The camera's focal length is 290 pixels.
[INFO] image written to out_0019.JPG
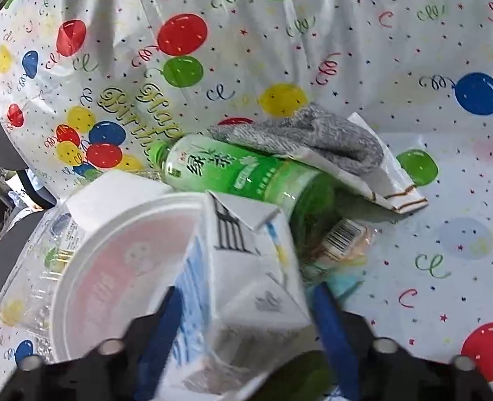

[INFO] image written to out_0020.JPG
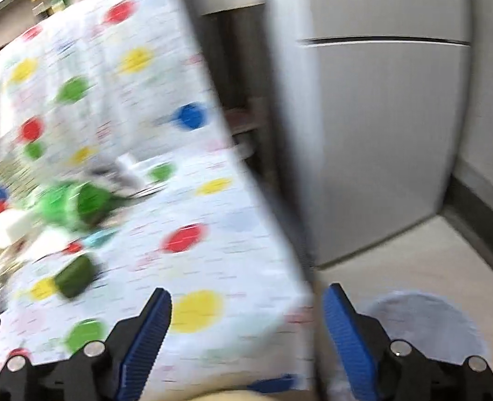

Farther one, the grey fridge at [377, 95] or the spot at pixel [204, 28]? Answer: the grey fridge at [377, 95]
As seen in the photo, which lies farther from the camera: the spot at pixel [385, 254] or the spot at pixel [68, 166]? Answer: the spot at pixel [385, 254]
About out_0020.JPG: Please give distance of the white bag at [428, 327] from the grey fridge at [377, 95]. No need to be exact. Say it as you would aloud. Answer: eighteen inches
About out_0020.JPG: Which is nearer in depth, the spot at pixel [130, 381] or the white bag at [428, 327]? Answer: the spot at pixel [130, 381]
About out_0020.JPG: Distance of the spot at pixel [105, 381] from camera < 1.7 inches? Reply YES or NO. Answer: NO
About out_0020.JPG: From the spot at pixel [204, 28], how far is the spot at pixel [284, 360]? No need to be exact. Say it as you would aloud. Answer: nineteen inches
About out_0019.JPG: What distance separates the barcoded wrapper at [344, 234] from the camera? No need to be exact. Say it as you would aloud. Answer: nine inches
